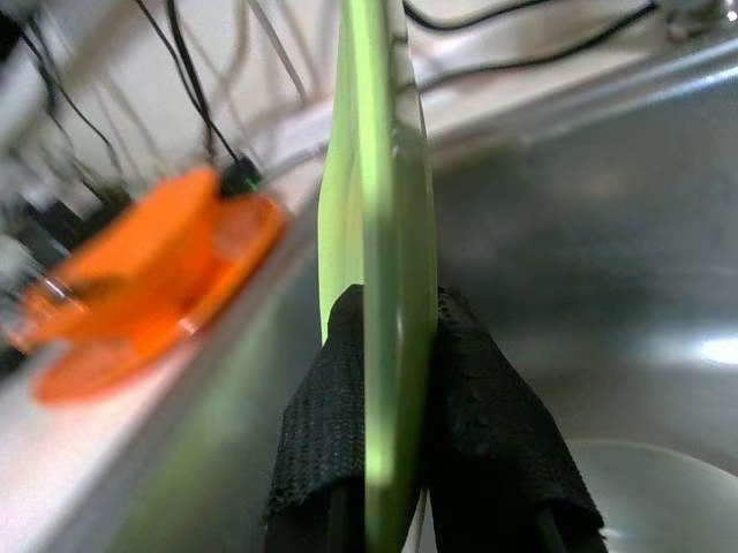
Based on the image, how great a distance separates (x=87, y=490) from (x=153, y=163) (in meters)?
0.45

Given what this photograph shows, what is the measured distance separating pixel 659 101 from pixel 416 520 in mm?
218

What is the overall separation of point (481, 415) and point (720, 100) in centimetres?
21.3

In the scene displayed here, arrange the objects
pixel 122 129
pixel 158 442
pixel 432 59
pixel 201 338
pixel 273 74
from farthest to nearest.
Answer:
1. pixel 122 129
2. pixel 273 74
3. pixel 432 59
4. pixel 201 338
5. pixel 158 442

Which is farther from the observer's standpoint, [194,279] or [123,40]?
[123,40]

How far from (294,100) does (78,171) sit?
419mm

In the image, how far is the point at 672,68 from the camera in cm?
20.6

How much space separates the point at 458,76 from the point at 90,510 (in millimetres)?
334

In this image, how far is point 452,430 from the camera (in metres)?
0.06

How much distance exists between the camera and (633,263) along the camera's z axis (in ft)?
0.85

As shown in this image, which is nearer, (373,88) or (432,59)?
(373,88)

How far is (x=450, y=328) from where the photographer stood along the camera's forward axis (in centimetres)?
7.4

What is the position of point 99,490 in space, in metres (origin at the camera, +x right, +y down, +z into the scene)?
(-0.126, 0.107, 0.220)

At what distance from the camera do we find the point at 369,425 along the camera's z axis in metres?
0.06

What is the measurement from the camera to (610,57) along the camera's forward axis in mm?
249

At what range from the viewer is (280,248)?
12.24 inches

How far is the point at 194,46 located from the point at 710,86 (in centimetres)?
39.7

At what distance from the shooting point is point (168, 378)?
0.863ft

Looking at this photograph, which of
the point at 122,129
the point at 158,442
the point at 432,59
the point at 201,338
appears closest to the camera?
the point at 158,442

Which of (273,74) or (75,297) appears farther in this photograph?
(273,74)

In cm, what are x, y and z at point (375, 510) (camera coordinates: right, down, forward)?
(0.2, 3.1, 5.7)

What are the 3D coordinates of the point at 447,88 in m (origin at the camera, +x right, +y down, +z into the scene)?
(0.061, -0.131, 0.333)

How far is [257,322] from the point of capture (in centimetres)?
26.9
